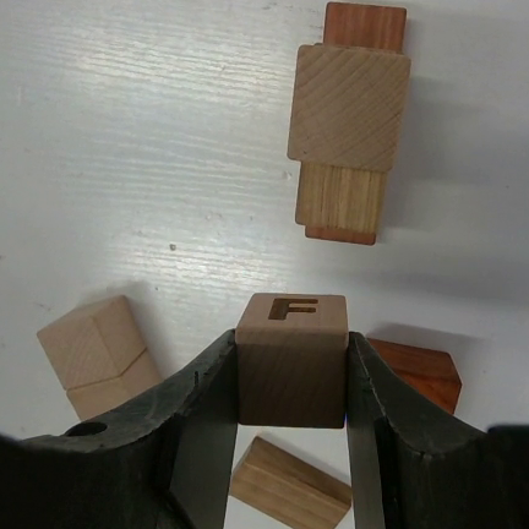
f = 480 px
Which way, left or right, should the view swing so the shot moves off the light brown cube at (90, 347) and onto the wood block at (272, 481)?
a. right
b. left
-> a. right
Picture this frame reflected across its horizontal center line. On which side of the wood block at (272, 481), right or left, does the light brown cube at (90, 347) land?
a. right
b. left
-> b. left
